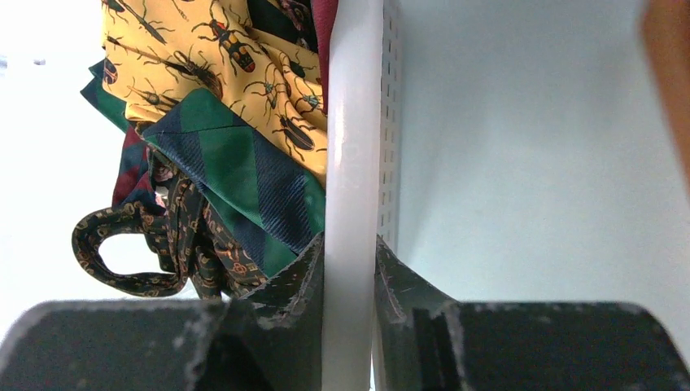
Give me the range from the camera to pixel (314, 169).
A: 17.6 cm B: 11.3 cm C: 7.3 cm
A: 17.6 cm
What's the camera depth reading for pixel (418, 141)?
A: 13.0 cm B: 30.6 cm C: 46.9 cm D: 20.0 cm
D: 20.0 cm
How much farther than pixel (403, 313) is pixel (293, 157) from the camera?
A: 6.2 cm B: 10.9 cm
B: 10.9 cm
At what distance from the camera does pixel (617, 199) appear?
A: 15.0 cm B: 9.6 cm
A: 15.0 cm
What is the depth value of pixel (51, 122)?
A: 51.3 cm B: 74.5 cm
A: 51.3 cm
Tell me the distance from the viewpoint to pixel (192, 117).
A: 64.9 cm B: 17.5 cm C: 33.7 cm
B: 17.5 cm
